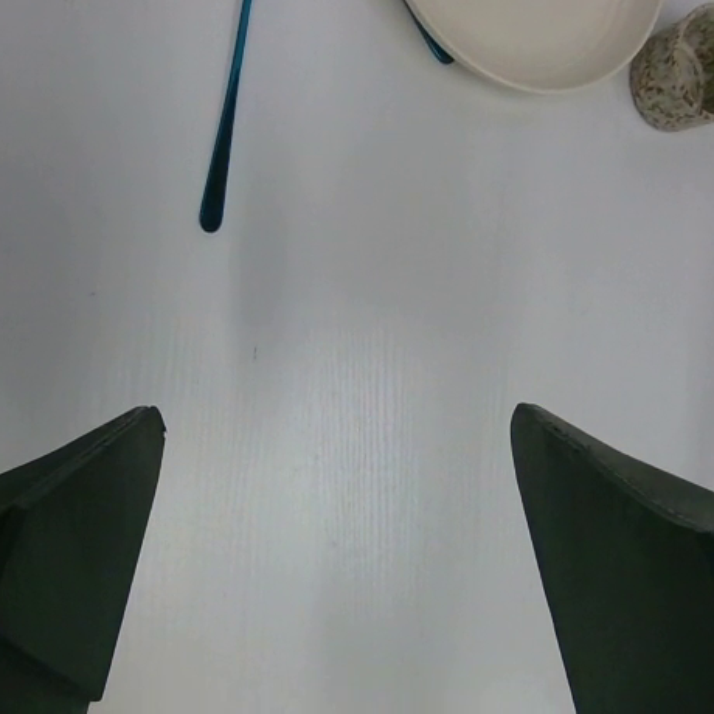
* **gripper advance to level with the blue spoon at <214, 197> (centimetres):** 17
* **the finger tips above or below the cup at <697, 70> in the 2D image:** below
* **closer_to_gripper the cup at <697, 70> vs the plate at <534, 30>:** plate
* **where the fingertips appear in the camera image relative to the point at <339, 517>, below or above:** above
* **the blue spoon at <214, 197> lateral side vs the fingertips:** left
